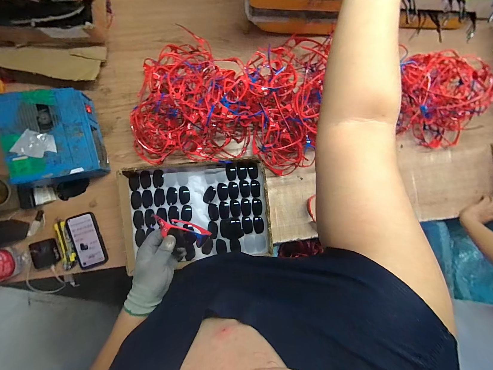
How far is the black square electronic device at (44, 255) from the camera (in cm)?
65.3
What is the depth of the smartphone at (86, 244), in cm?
65.9
